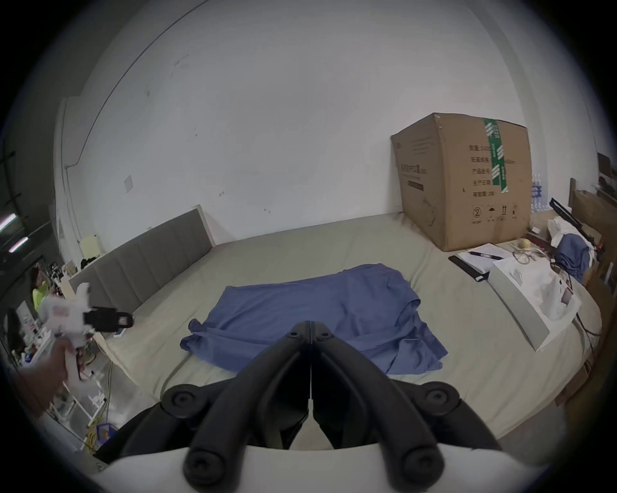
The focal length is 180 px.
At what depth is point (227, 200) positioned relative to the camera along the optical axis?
128.8 centimetres

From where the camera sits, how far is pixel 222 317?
520 millimetres

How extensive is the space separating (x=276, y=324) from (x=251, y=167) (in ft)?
3.540

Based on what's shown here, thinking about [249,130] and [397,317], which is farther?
[249,130]

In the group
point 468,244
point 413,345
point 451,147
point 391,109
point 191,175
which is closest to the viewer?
point 413,345

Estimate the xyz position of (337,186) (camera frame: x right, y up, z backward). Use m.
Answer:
(0.190, 0.385, -1.123)

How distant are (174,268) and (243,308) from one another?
83.0 centimetres

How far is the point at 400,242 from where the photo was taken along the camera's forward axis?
2.328 feet

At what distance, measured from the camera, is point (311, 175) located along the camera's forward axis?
1119 millimetres

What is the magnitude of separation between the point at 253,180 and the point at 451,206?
1168 mm

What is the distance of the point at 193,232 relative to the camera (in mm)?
1234

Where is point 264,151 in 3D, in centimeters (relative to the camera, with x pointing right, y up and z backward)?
(-29.2, 63.7, -109.5)

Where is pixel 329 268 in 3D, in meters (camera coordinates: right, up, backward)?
(0.079, -0.079, -0.663)

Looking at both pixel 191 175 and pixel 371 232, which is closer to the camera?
pixel 371 232

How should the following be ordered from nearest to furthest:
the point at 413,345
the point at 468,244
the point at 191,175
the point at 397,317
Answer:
1. the point at 413,345
2. the point at 397,317
3. the point at 468,244
4. the point at 191,175

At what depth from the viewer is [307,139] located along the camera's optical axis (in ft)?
3.350

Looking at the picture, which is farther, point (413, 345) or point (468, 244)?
point (468, 244)

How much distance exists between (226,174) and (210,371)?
4.146 ft

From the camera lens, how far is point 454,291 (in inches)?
15.09

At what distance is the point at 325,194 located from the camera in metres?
1.157

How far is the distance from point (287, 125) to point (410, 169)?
78.4 cm

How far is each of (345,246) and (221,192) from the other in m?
1.039

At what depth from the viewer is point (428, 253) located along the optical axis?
1.904 feet
